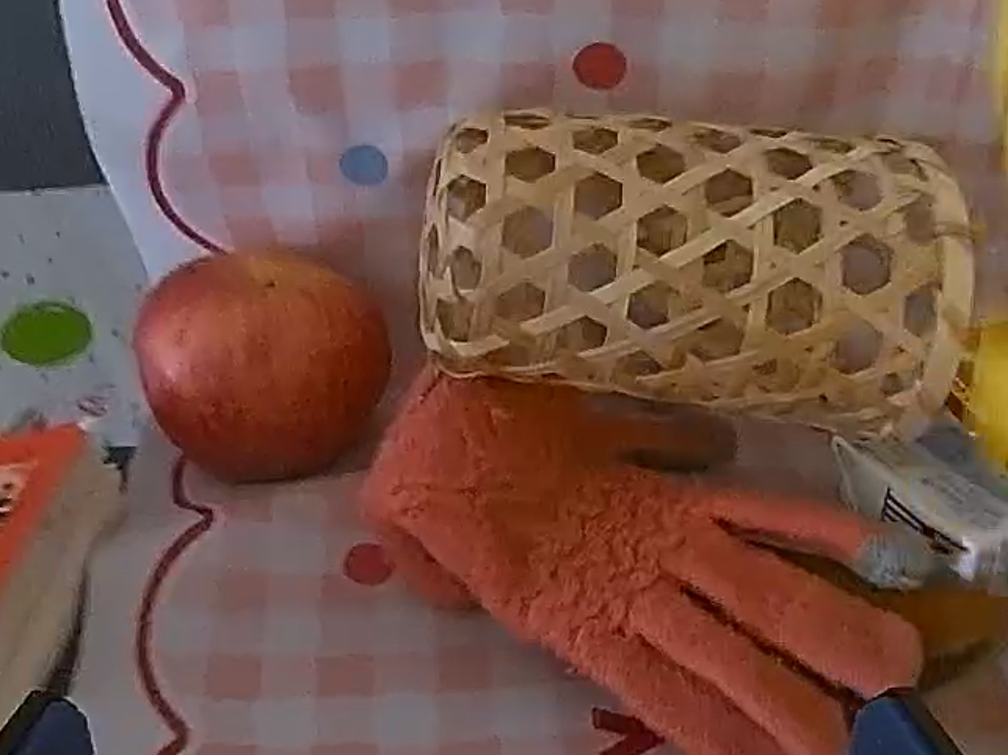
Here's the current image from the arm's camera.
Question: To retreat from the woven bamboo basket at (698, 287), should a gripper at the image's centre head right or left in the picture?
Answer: left

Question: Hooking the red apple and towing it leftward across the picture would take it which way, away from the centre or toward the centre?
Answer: away from the centre

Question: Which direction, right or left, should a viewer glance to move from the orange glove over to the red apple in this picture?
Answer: left

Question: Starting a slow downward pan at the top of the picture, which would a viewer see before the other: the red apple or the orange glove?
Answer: the red apple

